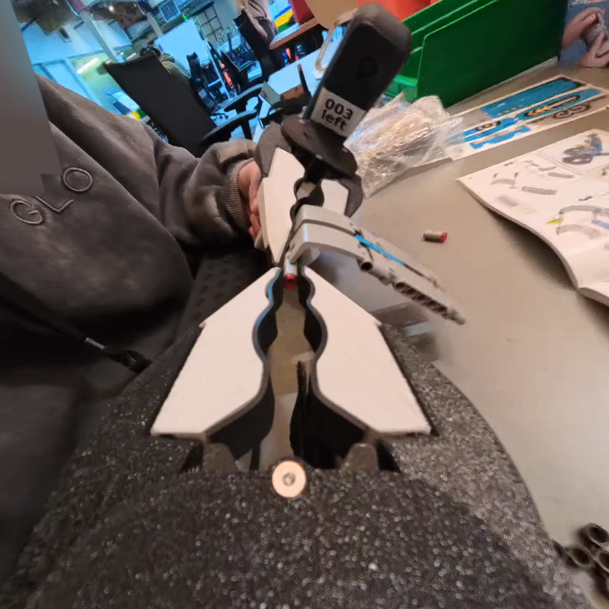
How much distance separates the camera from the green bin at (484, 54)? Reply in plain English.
15.8 inches from the camera.
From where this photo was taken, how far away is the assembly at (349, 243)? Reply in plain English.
6.1 inches.
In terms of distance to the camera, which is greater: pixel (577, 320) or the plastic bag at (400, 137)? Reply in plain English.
That's the plastic bag at (400, 137).
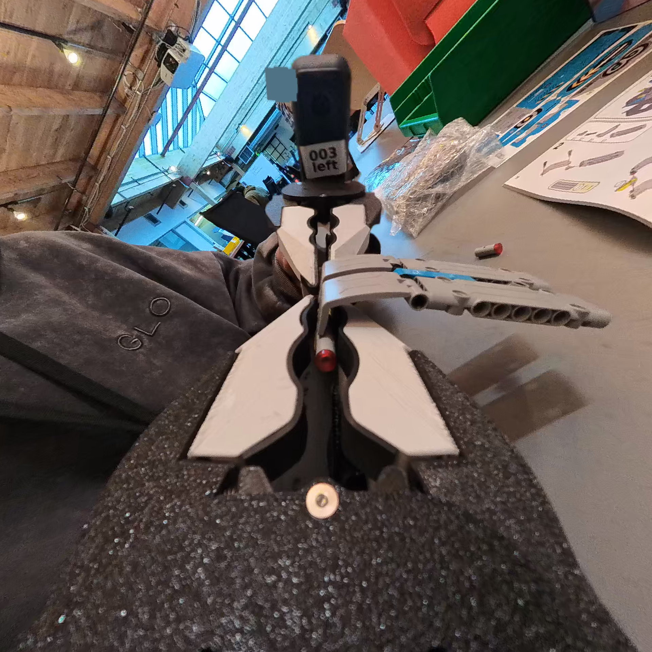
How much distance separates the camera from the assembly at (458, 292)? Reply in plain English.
4.3 inches from the camera.
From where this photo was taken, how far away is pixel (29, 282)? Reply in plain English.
9.7 inches.
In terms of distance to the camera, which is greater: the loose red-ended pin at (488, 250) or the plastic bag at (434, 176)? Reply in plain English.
That's the plastic bag.
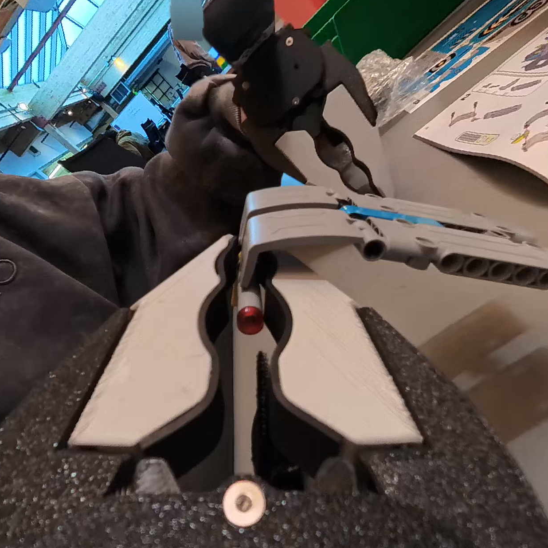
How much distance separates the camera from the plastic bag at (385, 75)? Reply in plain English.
15.0 inches from the camera.
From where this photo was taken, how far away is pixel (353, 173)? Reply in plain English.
12.3 inches.
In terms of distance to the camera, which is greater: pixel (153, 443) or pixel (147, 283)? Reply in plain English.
That's pixel (147, 283).
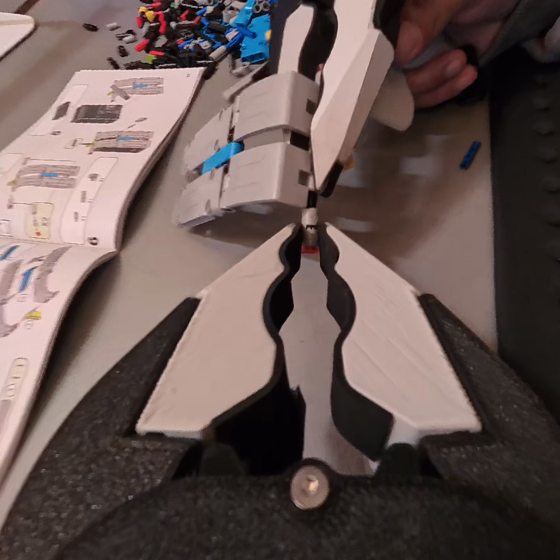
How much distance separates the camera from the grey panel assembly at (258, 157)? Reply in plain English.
5.8 inches from the camera.
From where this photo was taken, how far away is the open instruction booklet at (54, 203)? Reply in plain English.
9.9 inches.
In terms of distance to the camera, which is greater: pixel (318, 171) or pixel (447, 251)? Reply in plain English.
That's pixel (447, 251).
